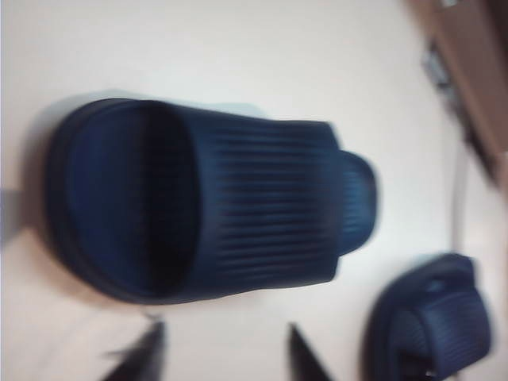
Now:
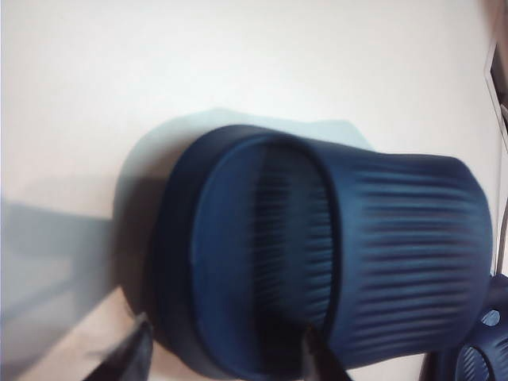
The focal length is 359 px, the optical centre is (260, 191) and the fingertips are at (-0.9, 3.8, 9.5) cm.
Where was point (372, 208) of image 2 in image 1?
[230, 160]
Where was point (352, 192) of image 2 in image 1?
[210, 145]
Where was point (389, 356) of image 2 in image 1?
[257, 285]
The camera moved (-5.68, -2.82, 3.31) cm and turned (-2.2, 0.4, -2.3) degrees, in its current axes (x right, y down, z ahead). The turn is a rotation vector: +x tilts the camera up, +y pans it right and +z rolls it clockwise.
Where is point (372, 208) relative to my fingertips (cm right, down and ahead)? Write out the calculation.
Same point in image 1: (230, 160)
Lens distortion: small
Without the rotation = (230, 160) rotated by (2.2, -0.4, 2.3) degrees = (229, 145)
Shift in x = 229 - 372 = -143 px
Pixels from centre = 229 - 260 = -31 px
Depth = (focal length · move right - pixels from centre · move ahead) / shift = (359 · (-5.68) - (-31) · 3.31) / (-143) = (-2039.12 - (-102.61)) / (-143) = -1936.51 / (-143) = 13.5 cm
Right of the camera = (x - centre x) · depth / focal length = (372 - 260) · 13.5 / 359 = 4.2 cm
Down from the camera = (y - centre y) · depth / focal length = (208 - 191) · 13.5 / 359 = 0.6 cm
From the fingertips = (right, down, depth) - fingertips = (4.2, 0.6, 13.5) - (-0.9, 3.8, 9.5) = (5.1, -3.2, 4.0) cm
Between the fingers? no
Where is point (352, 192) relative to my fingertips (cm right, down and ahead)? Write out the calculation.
Same point in image 1: (210, 145)
Lens distortion: small
Without the rotation = (210, 145) rotated by (2.2, -0.4, 2.3) degrees = (209, 129)
Shift in x = 209 - 352 = -143 px
Pixels from centre = 209 - 260 = -51 px
Depth = (focal length · move right - pixels from centre · move ahead) / shift = (359 · (-5.68) - (-51) · 3.31) / (-143) = (-2039.12 - (-168.81)) / (-143) = -1870.31 / (-143) = 13.1 cm
Right of the camera = (x - centre x) · depth / focal length = (352 - 260) · 13.1 / 359 = 3.4 cm
Down from the camera = (y - centre y) · depth / focal length = (192 - 191) · 13.1 / 359 = 0.0 cm
From the fingertips = (right, down, depth) - fingertips = (3.4, 0.0, 13.1) - (-0.9, 3.8, 9.5) = (4.3, -3.8, 3.6) cm
Between the fingers? no
